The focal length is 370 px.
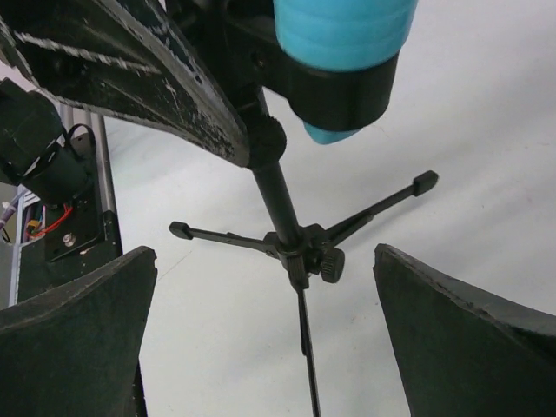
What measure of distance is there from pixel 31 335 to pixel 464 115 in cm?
41.9

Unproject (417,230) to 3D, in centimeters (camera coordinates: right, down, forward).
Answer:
(12.2, 2.0, 33.3)

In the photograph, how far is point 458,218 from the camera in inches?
12.98

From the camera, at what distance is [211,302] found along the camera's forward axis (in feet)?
1.119

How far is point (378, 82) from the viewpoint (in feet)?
0.304

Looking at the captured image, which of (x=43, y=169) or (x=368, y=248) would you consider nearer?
(x=368, y=248)

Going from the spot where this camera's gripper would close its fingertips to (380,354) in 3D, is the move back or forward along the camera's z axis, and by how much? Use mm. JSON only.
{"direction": "forward", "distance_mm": 135}

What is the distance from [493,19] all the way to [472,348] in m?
0.513

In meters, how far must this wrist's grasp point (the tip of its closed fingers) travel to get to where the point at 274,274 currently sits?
0.197

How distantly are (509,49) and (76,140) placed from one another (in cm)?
55.9

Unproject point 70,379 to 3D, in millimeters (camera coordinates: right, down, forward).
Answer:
(-47, 39, 83)

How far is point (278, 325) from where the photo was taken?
315mm

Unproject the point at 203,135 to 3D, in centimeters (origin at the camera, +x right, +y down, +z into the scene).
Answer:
(-2.5, -2.4, 12.3)

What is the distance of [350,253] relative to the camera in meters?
0.336

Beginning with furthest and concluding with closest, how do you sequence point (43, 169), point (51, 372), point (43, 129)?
point (43, 169), point (43, 129), point (51, 372)

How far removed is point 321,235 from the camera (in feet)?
0.812

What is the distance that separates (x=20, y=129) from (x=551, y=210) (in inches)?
19.24

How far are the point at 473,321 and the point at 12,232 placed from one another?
535 mm

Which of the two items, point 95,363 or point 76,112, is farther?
point 76,112

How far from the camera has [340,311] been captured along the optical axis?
0.309 m

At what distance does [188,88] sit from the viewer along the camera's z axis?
10.7 cm

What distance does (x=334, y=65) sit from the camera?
87 millimetres

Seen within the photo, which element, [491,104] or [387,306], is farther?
[491,104]

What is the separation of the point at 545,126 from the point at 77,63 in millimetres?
399

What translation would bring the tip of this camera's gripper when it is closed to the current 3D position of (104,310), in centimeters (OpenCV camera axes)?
(-4.2, 1.0, -4.9)

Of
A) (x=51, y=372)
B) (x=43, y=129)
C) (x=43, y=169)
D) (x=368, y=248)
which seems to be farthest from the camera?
(x=43, y=169)

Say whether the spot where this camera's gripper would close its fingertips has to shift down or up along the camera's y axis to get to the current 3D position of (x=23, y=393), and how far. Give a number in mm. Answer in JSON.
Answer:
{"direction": "down", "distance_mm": 16}
